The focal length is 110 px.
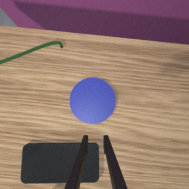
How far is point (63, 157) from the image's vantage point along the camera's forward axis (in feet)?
0.72

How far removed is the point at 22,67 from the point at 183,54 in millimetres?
359

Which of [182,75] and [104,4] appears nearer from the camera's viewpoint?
[182,75]

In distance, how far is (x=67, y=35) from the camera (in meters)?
0.26

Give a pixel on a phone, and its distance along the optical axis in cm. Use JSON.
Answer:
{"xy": [57, 162], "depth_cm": 21.9}

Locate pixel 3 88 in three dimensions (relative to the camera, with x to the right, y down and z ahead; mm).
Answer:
(-192, -12, 242)

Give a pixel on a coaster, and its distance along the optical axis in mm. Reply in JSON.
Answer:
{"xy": [92, 101], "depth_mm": 237}

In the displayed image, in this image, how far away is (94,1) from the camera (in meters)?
0.35

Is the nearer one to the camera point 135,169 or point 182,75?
point 135,169

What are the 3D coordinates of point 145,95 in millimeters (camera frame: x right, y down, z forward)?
(110, 3, 243)

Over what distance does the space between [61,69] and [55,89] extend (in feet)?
0.15

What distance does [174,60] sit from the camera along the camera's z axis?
0.830 ft

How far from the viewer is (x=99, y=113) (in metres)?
0.23

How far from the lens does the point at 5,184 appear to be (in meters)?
0.22

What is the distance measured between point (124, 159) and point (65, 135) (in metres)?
0.13

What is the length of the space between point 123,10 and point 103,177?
0.47 meters

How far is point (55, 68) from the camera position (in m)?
0.25

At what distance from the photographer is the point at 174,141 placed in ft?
0.76
